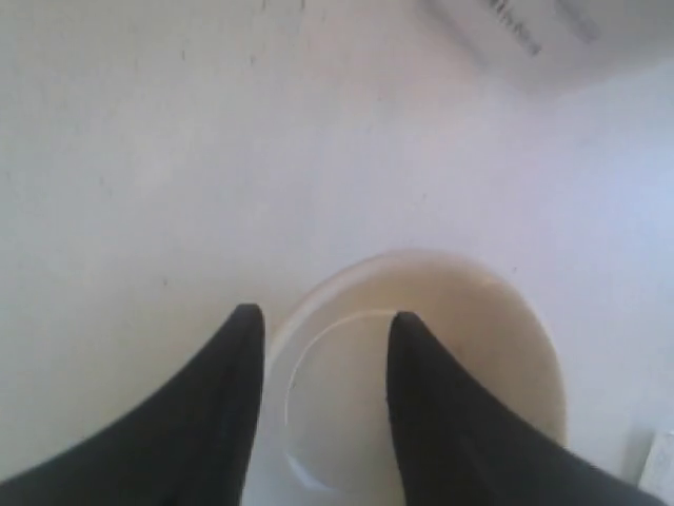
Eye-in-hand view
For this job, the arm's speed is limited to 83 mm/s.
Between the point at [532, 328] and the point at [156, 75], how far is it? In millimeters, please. Measured in 3D, the distance from the point at [156, 75] to the point at [532, 328] is 184 mm.
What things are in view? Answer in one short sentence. A pale round bowl, dark gripper fingers, a blurry pale object at the top right and a whitish object at the right edge are on or above a light surface.
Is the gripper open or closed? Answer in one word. Open
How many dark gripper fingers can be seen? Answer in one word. Two
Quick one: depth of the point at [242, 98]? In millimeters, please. From the viewpoint of this photo, the point at [242, 98] is 228 mm away.
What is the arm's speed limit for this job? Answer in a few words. 83 mm/s
